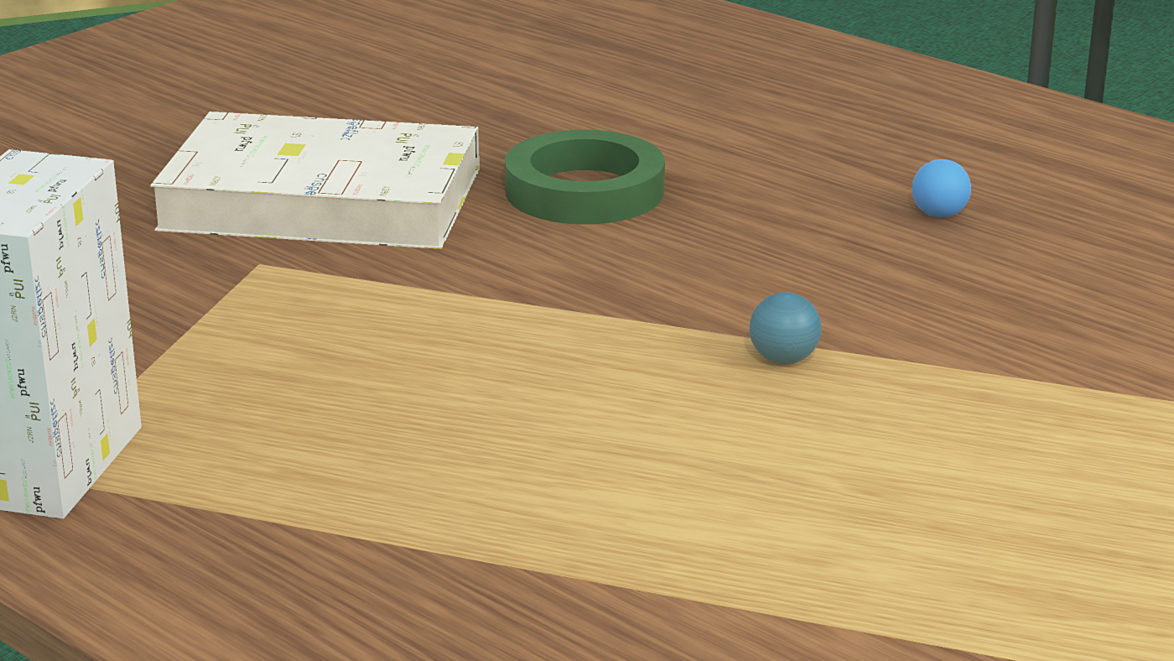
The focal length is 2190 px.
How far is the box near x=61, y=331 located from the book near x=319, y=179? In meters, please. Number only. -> 0.37
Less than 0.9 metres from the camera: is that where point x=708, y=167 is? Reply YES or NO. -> NO.
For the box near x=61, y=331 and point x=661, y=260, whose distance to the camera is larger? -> point x=661, y=260
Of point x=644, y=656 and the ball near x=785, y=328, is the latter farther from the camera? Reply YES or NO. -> YES.
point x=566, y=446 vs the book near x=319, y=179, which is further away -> book near x=319, y=179
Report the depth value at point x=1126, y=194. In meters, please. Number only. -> 1.53
